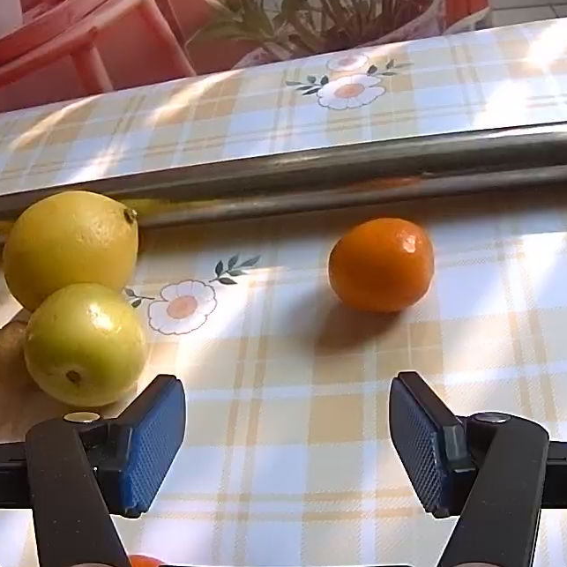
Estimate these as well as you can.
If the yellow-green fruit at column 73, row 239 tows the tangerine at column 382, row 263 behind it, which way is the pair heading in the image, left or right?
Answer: left
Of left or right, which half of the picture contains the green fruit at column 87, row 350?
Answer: left
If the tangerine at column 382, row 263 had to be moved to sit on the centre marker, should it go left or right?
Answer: left
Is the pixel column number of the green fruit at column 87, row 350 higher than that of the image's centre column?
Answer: no
